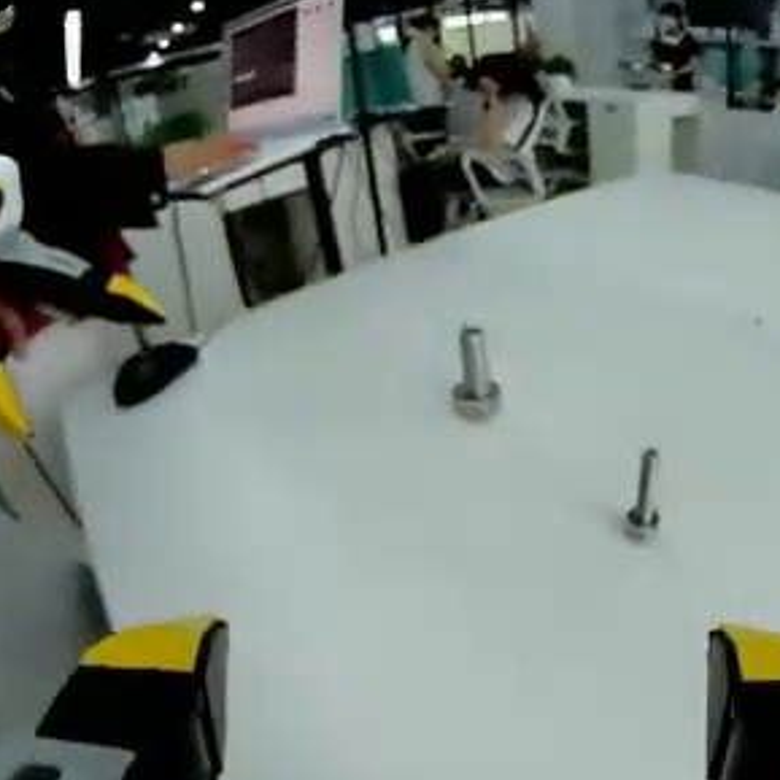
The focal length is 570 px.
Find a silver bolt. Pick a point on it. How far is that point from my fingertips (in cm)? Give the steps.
Where the fingertips would meet: at (462, 647), depth: about 12.5 cm
Silver bolt: at (481, 392), depth: about 41.8 cm
Forward = object depth - fingertip depth = 41.8 - 12.5 = 29.3 cm
Right of the fingertips: about 2.2 cm
Down from the fingertips: about -5.6 cm
Distance = sqrt(forward^2 + right^2 + down^2) = sqrt(29.3^2 + 2.2^2 + (-5.6)^2) = 29.9 cm
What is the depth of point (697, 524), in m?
0.304
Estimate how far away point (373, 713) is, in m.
0.230
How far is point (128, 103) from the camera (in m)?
3.897
